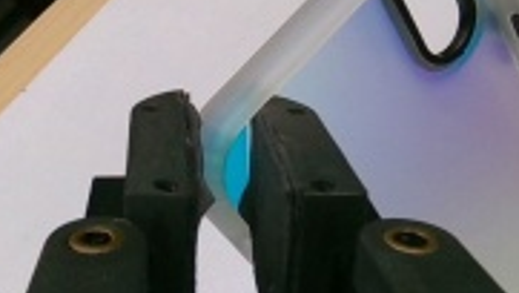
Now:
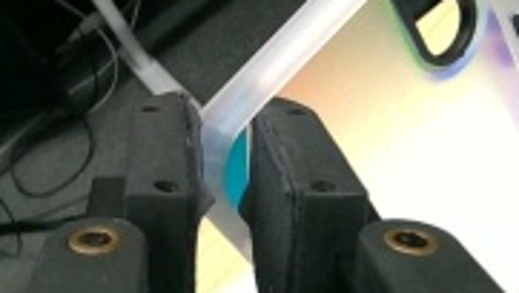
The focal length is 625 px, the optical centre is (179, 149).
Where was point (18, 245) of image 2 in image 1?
out of view
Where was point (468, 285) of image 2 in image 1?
on the gripper
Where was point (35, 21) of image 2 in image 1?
out of view
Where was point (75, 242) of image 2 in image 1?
on the gripper
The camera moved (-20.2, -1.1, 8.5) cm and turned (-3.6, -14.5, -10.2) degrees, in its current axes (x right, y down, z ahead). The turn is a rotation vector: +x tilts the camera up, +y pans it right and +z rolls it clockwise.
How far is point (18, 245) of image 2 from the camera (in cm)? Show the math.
In image 1: out of view, so can't triangulate
Depth by eye ~ 148.4 cm
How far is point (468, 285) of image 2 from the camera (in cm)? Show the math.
In image 1: it moves with the camera, so can't triangulate
Depth by eye ~ 6.5 cm
